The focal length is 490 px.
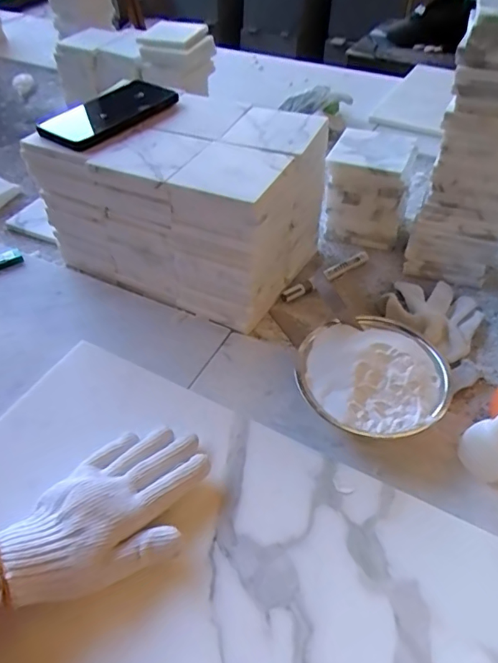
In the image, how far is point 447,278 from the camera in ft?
2.147

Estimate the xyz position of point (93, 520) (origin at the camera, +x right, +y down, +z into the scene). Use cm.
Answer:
(-12.1, 14.7, 38.4)

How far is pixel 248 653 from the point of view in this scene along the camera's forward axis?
1.175 ft

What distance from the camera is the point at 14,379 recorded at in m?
0.550

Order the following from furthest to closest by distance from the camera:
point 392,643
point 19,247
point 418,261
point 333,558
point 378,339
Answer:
1. point 19,247
2. point 418,261
3. point 378,339
4. point 333,558
5. point 392,643

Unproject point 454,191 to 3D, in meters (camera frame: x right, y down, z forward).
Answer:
(0.248, -0.169, 0.595)

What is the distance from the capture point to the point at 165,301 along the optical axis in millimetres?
626

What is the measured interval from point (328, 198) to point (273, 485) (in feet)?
1.379

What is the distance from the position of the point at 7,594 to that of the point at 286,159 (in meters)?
0.461

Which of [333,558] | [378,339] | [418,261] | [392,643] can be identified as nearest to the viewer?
[392,643]

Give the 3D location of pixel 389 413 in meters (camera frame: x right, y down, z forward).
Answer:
(0.131, 0.077, 0.461)

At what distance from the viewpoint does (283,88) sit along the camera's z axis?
1.060 m

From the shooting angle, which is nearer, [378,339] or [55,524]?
[55,524]

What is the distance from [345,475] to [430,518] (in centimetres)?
7.9

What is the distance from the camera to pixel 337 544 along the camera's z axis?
0.407 metres

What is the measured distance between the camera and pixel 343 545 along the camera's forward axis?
0.407 meters

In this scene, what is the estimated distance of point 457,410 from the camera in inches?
20.21

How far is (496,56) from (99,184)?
1.402 feet

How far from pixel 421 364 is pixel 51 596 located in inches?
15.03

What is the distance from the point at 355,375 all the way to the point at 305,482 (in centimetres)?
11.1

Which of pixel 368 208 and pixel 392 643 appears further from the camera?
pixel 368 208

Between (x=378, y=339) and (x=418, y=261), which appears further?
(x=418, y=261)

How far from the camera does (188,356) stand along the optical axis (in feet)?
1.845
